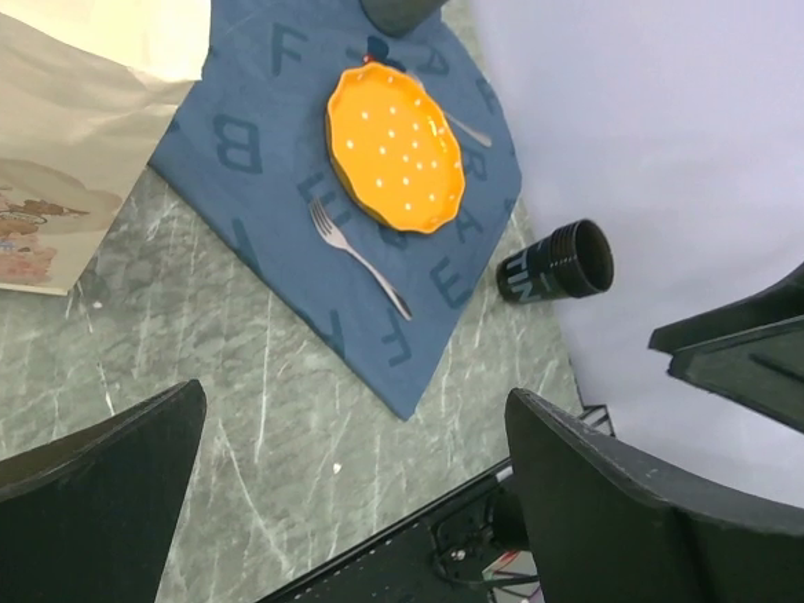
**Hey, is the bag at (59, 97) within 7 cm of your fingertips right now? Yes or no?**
no

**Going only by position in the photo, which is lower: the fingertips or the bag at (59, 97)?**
the fingertips

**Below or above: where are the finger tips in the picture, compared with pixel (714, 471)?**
above

